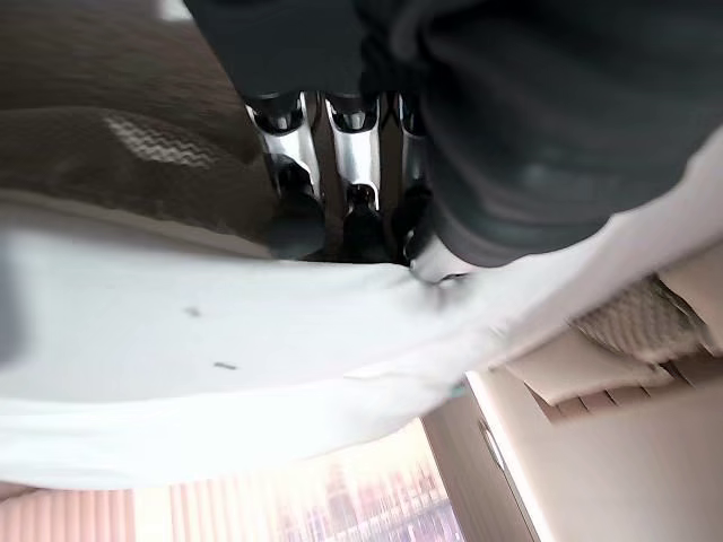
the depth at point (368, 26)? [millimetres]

73 millimetres

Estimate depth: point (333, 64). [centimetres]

8.6 centimetres

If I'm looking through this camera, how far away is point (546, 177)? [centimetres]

7.3 centimetres

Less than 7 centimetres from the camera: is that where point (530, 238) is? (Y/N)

N

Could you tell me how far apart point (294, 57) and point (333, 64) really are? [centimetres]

0.9 centimetres

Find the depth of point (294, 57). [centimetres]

8.5 centimetres

